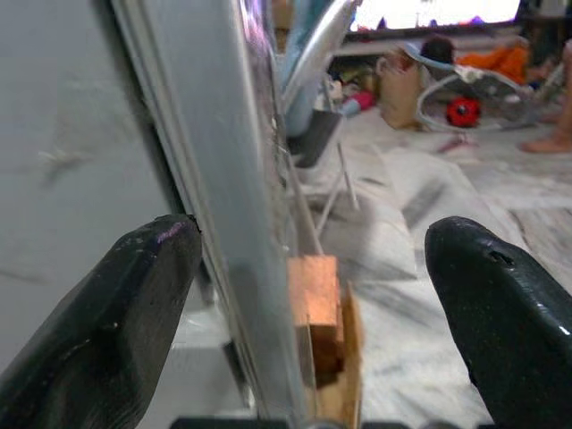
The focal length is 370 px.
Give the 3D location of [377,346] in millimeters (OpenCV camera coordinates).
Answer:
(219, 327, 902)

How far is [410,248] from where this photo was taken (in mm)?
1133

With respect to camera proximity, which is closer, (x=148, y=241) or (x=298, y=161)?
(x=148, y=241)

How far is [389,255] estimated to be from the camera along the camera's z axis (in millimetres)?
1119

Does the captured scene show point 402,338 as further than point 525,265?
Yes

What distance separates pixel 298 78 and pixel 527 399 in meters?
0.732

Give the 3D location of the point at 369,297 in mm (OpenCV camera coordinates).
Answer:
(222, 229, 1007)

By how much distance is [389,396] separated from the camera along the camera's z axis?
0.821 m

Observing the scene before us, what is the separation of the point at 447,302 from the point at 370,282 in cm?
98.2

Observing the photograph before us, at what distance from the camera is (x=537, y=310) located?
0.202 feet

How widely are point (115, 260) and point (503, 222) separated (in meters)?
1.347

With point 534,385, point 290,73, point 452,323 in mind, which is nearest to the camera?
point 534,385

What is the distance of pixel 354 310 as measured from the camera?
38.35 inches

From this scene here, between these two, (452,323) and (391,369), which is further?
(391,369)

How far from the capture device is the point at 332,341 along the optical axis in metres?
0.789

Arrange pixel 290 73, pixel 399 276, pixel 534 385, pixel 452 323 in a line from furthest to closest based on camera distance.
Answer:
pixel 399 276 → pixel 290 73 → pixel 452 323 → pixel 534 385

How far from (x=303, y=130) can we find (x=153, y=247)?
91.9 cm

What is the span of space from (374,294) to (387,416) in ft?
1.011

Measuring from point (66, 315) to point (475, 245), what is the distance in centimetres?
8.0

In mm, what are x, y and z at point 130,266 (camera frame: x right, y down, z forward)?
(-30, 10, 69)

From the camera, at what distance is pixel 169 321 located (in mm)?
81

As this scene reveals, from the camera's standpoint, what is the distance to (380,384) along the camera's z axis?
33.04 inches

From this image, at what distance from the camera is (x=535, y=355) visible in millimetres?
61
